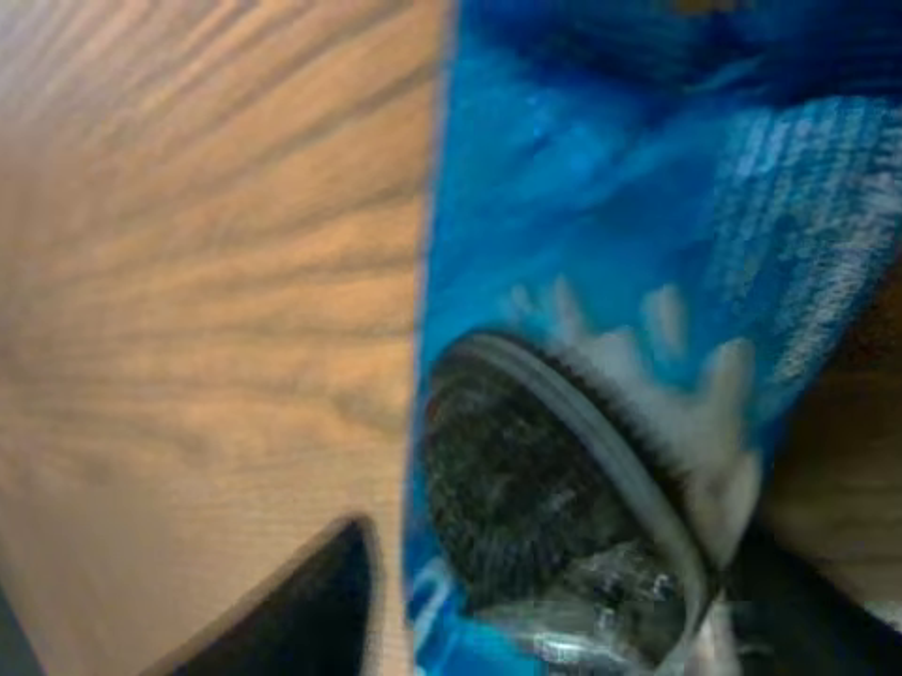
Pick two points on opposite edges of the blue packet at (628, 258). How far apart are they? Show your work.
True size ≈ 4.7 cm
Opposite edges: (431, 234), (871, 289)
Size in pixels = sqrt((871 - 431)^2 + (289 - 234)^2) = 443 px
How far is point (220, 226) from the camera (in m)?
0.140
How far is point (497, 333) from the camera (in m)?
0.066
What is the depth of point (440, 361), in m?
0.072
